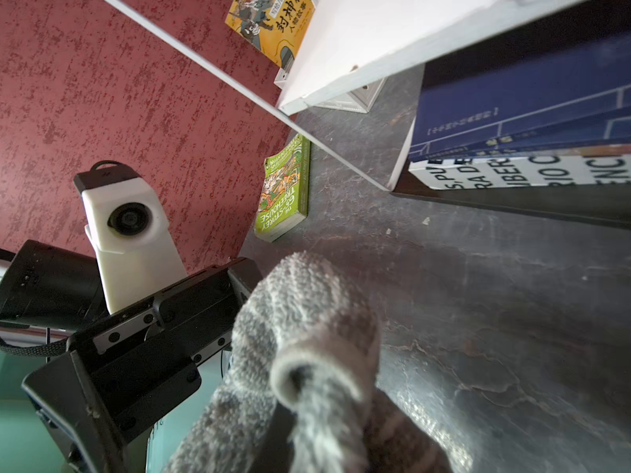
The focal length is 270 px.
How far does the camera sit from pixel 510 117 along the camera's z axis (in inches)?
6.46

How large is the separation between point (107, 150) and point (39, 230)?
215 millimetres

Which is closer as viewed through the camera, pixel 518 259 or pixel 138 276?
pixel 138 276

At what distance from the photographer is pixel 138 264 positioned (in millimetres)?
168

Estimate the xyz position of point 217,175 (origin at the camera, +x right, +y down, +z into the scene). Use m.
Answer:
(-0.264, -0.152, 0.704)

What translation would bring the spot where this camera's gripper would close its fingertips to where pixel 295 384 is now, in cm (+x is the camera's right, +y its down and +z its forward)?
(-0.3, -1.2, -2.5)

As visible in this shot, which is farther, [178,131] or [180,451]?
[178,131]

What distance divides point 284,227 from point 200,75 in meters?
0.428

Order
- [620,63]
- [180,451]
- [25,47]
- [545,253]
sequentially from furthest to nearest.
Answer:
[25,47], [545,253], [620,63], [180,451]

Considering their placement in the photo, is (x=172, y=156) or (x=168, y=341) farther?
(x=172, y=156)

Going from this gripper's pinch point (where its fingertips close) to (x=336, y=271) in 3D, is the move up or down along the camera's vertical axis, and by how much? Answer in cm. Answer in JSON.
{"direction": "up", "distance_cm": 3.8}

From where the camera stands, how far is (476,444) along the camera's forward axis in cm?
19.3

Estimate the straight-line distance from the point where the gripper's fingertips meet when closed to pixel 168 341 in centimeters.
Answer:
13.0

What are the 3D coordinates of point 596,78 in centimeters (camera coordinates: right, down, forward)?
(14.1, -7.4, 13.5)

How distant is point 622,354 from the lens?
0.155 m

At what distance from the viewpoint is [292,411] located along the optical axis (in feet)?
0.230

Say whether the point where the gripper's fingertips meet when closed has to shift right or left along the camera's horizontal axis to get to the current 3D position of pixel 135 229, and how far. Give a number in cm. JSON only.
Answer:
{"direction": "left", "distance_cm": 10.5}

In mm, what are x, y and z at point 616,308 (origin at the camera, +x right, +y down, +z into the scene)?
(177, 39, 162)

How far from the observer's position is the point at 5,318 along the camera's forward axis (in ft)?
0.602

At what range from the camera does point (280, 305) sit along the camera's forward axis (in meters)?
0.087

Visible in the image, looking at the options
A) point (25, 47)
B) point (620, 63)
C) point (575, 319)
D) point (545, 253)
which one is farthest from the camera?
point (25, 47)

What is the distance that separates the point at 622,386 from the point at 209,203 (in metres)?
0.739

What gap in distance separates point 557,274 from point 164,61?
2.512 ft

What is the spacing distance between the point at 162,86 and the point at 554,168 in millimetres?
723

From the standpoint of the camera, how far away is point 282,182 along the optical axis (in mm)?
556

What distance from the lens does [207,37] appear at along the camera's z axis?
0.620 metres

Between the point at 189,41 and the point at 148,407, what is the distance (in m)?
0.711
